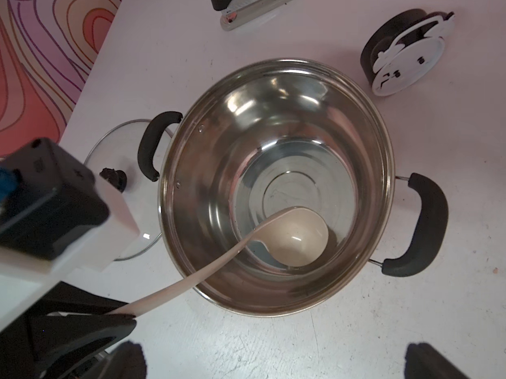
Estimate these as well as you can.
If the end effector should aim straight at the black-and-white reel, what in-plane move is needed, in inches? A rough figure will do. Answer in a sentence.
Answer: The sideways and vertical offset from the gripper's axis to the black-and-white reel is 5 inches right and 4 inches up.
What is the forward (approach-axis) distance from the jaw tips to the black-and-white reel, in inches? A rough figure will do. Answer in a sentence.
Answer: The remaining forward travel before the fingers are even with the black-and-white reel is 11 inches.
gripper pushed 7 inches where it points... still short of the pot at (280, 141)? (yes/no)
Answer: Yes.
